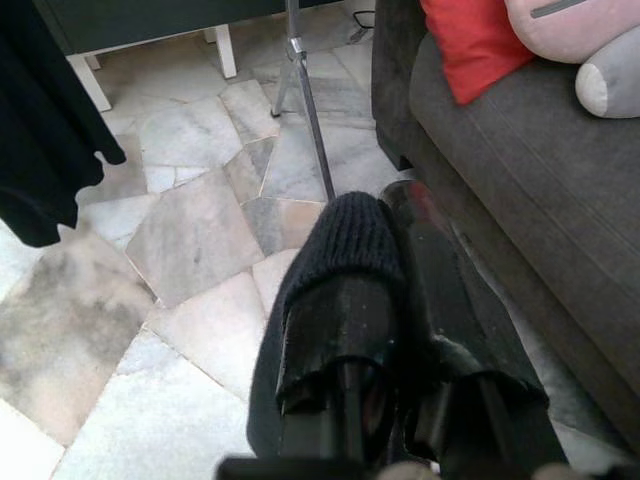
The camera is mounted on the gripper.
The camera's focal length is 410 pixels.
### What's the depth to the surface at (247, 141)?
The camera is separated from the surface at (247, 141) by 1.071 metres.

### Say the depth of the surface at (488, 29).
Looking through the camera, the surface at (488, 29) is about 0.527 metres away.

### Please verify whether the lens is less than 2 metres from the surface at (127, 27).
yes

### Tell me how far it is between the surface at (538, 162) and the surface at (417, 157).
The surface at (417, 157) lies at a distance from the surface at (538, 162) of about 0.330 metres.

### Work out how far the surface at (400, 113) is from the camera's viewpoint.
The surface at (400, 113) sits 0.836 metres from the camera.

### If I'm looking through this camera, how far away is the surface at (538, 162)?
The z-distance from the camera to the surface at (538, 162) is 0.533 metres.

